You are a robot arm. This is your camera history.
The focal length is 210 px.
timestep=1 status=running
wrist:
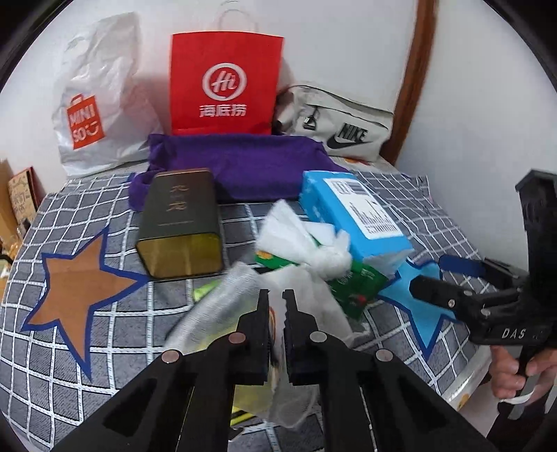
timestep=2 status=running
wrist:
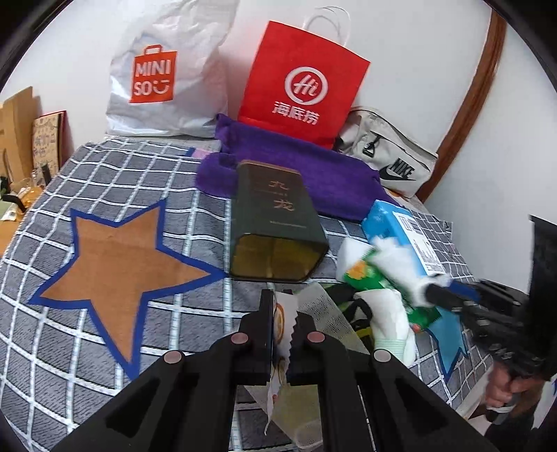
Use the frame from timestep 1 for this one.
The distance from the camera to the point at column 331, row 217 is two hundred thirty-seven millimetres.
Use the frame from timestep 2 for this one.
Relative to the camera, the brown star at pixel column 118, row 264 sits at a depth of one hundred fifty-seven millimetres.
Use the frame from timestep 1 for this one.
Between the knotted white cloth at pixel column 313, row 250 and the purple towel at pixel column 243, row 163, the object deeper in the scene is the purple towel.
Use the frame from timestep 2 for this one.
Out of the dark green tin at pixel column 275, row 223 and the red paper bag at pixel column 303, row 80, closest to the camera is the dark green tin.
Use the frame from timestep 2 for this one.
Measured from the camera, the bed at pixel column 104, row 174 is two hundred twenty-one millimetres away.
